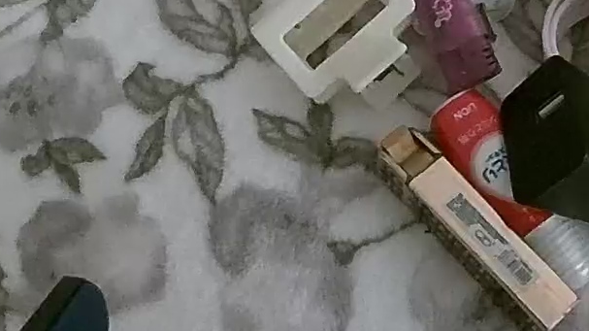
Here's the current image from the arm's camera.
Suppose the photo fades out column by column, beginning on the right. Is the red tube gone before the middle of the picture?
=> yes
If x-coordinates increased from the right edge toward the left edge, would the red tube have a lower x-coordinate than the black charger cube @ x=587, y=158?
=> no
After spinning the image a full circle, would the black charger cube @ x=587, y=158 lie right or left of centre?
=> right
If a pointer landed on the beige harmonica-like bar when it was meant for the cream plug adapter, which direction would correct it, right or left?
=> left
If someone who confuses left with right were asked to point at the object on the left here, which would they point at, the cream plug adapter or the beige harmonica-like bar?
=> the beige harmonica-like bar
